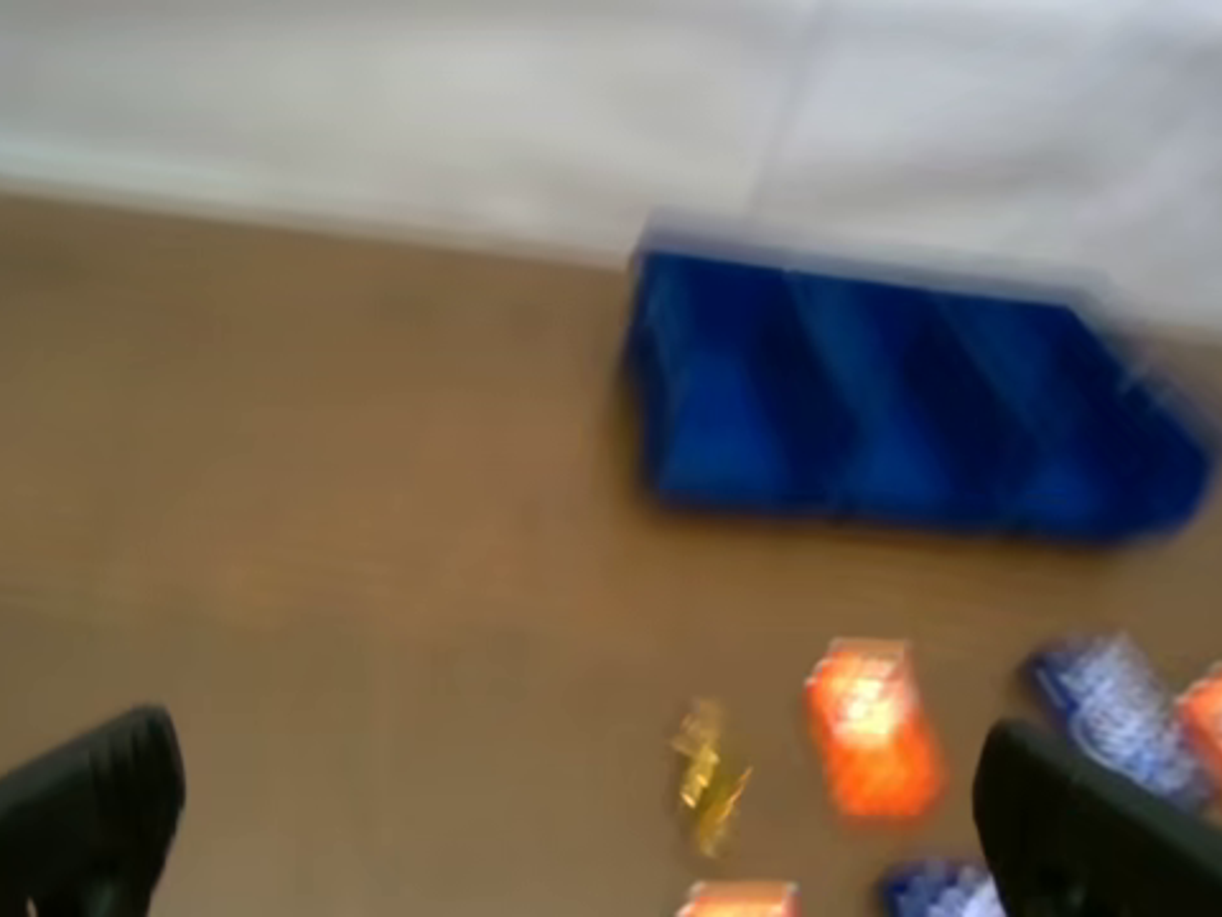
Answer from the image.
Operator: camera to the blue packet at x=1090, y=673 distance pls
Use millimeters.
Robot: 370 millimeters from the camera.
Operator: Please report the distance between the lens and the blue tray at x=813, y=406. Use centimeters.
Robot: Somewhere near 43.7 centimeters.
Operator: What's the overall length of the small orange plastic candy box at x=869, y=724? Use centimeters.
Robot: Approximately 8.1 centimeters.
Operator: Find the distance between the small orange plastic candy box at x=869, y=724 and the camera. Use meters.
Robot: Roughly 0.355 meters.
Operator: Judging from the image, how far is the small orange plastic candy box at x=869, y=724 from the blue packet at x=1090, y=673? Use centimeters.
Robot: Approximately 10.9 centimeters.
